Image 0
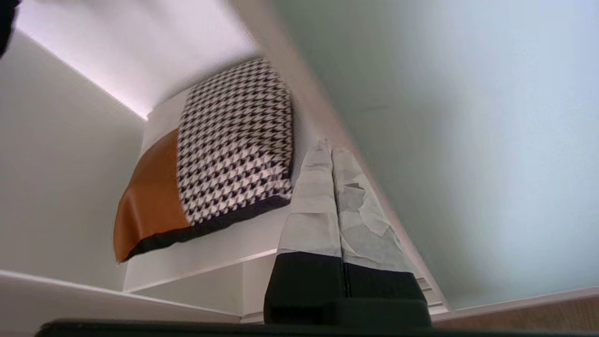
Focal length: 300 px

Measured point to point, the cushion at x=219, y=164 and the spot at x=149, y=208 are 0.180 m apart.
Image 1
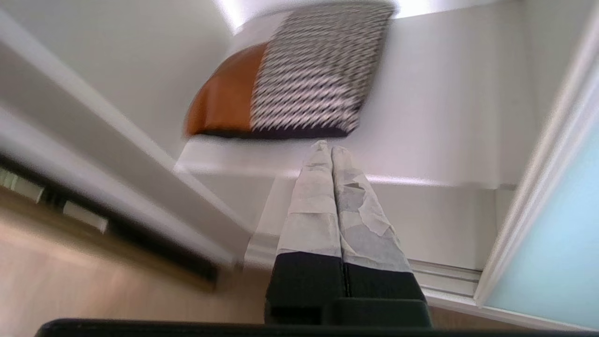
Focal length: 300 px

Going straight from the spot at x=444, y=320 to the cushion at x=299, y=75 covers 0.788 m.
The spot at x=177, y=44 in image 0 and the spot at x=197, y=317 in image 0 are 0.729 m apart.
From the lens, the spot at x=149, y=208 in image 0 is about 0.567 m away.
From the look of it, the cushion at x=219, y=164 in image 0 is 0.512 m from the camera.
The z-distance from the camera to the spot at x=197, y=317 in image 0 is 0.855 m.
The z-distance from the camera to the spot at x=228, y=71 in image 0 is 0.702 m.
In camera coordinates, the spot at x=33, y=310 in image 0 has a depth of 0.531 m.
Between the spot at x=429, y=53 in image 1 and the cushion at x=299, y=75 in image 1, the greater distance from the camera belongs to the spot at x=429, y=53 in image 1.
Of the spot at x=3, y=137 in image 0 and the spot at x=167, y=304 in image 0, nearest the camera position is the spot at x=3, y=137 in image 0.
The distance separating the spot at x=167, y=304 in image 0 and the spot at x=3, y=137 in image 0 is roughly 0.517 m.
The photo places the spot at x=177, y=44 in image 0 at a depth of 0.698 m.
